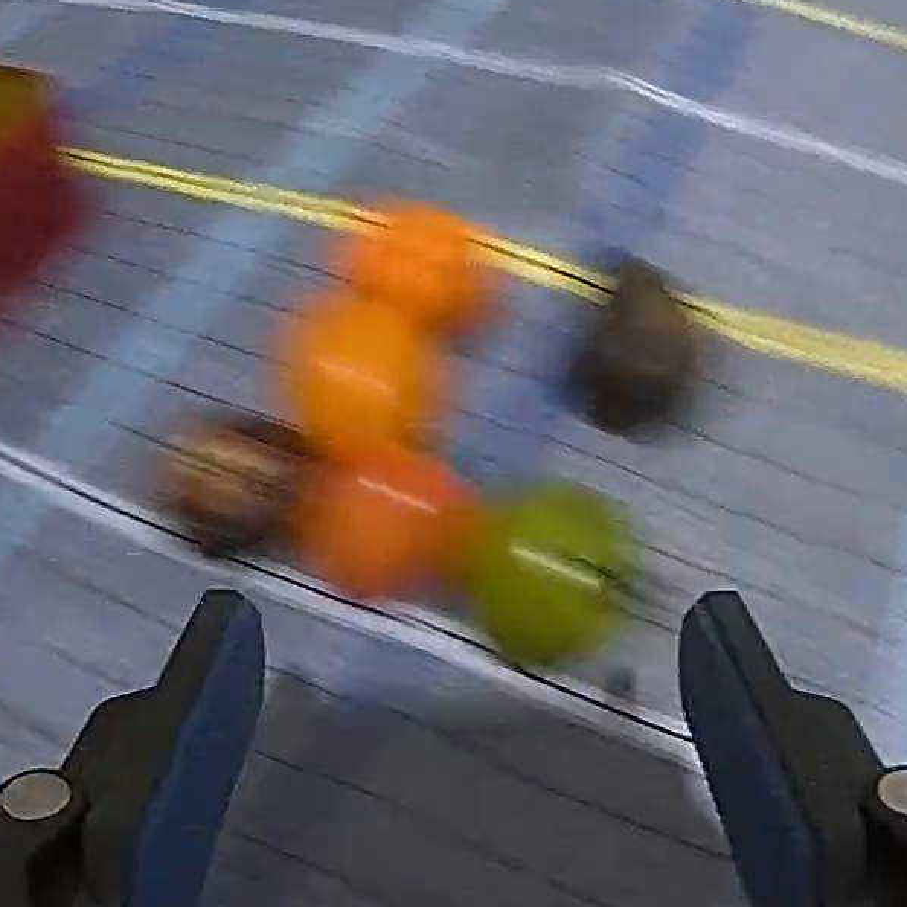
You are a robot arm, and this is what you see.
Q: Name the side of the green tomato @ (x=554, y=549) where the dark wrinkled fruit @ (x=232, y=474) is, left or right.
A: Left.
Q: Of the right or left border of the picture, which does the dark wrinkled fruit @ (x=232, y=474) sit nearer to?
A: Left.
